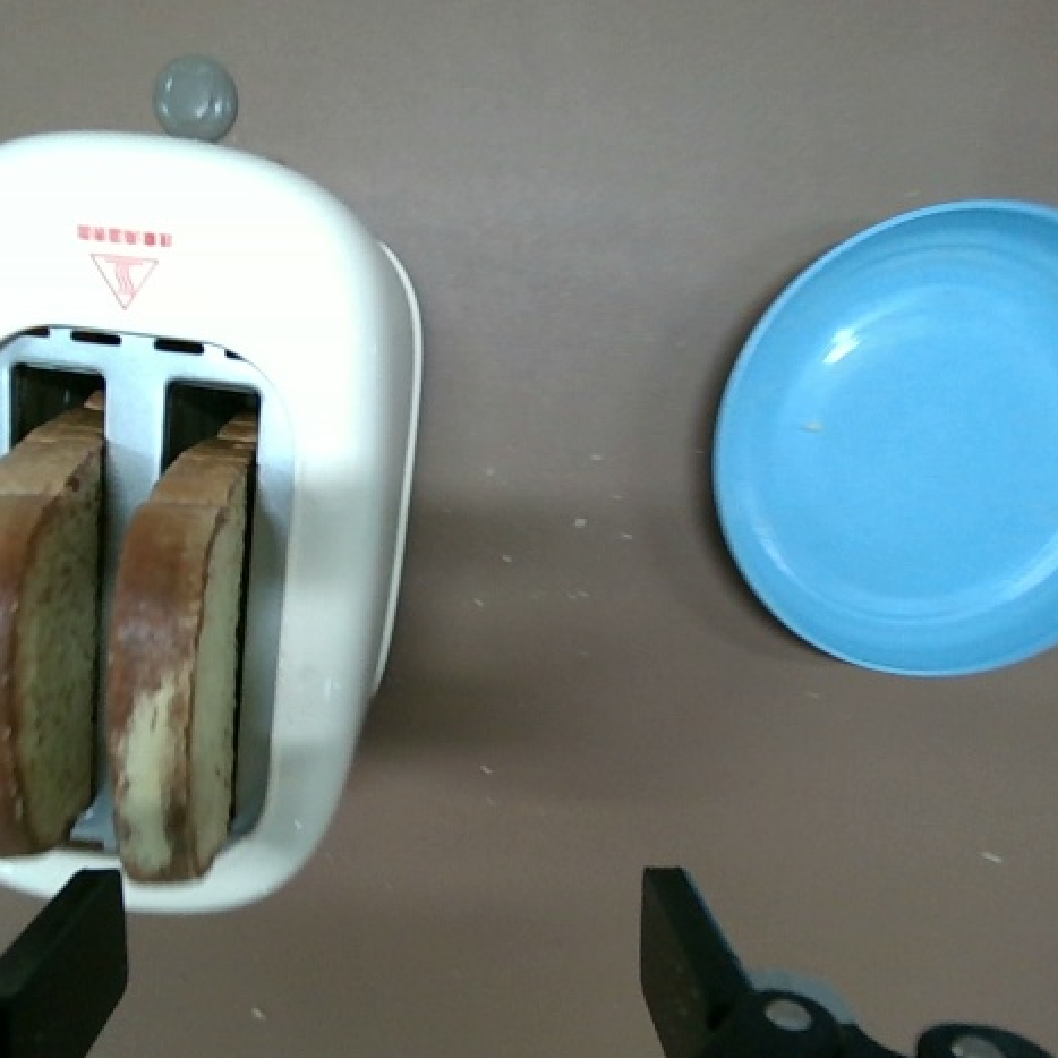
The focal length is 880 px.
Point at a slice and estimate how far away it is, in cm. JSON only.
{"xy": [12, 601], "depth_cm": 18.8}
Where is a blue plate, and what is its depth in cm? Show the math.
Pixel: (939, 424)
Endpoints: (935, 207), (935, 673)
Size in pixels = 673 − 207 = 466 px
True size ≈ 19.9 cm
Distance from the camera = focal length × true size / size in pixels = 880 × 19.9 / 466 = 37.6 cm
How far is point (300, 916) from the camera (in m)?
0.45
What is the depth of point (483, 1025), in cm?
45.7
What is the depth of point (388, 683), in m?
0.42
